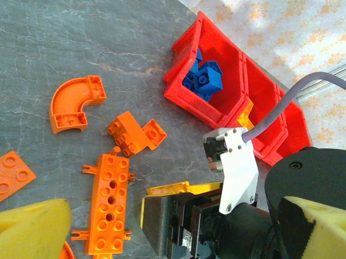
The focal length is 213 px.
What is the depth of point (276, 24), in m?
0.613
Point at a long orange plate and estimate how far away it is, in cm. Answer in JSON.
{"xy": [108, 202], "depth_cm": 21.3}
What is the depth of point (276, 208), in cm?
10.3
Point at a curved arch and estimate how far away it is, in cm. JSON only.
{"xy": [73, 103], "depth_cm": 23.7}
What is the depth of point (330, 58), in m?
0.719
